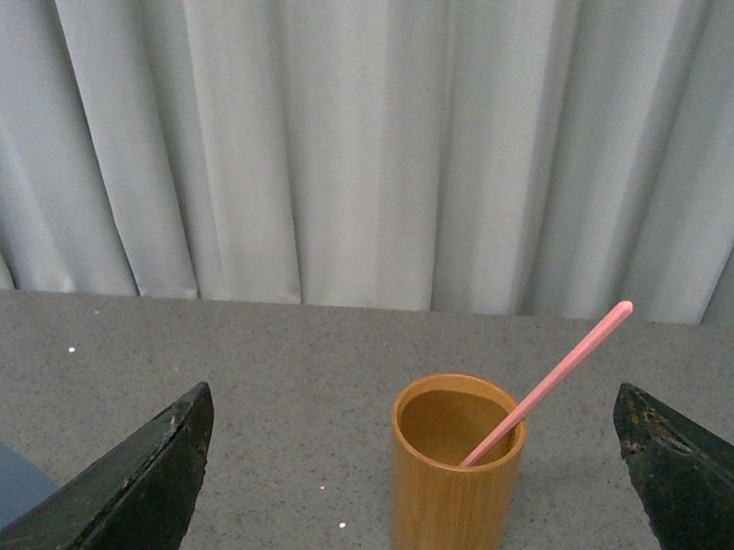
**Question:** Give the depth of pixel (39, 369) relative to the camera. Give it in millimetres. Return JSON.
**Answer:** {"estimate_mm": 537}

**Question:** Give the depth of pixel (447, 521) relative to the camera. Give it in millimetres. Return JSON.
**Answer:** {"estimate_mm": 297}

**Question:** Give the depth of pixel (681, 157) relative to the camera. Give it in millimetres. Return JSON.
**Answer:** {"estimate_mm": 576}

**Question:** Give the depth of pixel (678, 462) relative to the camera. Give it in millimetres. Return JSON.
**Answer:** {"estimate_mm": 81}

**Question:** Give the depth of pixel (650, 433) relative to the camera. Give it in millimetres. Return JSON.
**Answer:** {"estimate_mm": 88}

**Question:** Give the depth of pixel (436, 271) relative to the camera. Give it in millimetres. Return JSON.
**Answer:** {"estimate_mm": 659}

